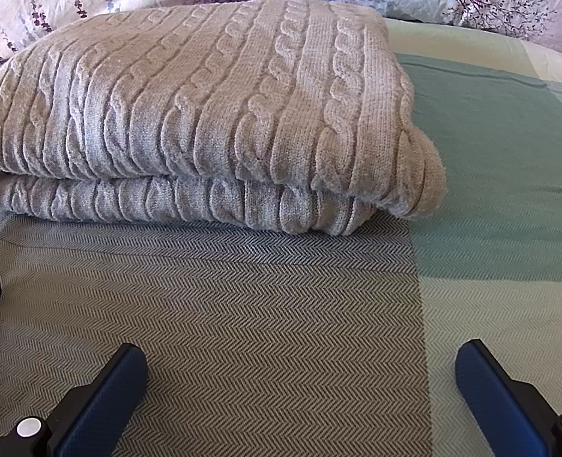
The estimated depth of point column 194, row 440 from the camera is 0.09m.
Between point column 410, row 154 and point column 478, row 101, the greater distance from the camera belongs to point column 478, row 101.
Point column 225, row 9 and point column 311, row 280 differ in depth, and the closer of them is point column 311, row 280.
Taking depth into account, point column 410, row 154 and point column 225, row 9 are 0.16m apart.
